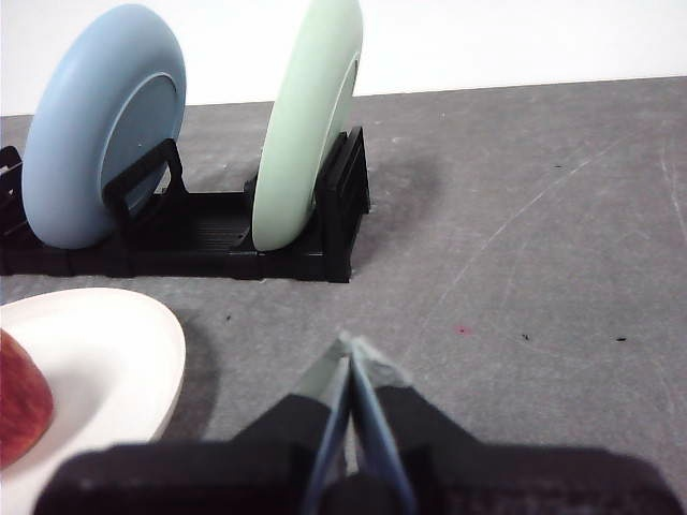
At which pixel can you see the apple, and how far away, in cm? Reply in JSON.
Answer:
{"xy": [22, 398], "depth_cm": 23.9}

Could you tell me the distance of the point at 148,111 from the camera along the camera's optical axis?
14.86 inches

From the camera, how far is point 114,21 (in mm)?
314

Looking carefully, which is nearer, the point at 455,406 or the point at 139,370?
the point at 455,406

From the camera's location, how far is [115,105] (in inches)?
12.73

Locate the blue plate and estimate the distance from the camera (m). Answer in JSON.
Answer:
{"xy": [102, 119], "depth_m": 0.316}

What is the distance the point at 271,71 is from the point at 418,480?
0.767 metres

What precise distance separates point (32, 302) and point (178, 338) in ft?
0.406

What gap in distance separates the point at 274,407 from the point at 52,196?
29.7cm

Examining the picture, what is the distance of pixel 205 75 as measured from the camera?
2.528 feet

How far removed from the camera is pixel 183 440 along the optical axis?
259 millimetres

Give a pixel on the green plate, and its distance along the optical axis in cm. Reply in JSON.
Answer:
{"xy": [306, 122], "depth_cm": 27.2}

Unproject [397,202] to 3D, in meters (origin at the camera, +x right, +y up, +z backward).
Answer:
(0.043, 0.050, -0.450)

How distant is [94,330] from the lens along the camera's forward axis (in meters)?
0.322

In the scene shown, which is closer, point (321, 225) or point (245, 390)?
point (245, 390)

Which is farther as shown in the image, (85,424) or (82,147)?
(82,147)

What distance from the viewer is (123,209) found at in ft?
1.231

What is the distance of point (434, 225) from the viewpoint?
0.408 metres

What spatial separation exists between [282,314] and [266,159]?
0.374 feet

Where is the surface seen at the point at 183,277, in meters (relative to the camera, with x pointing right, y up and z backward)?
(-0.135, -0.017, -0.388)
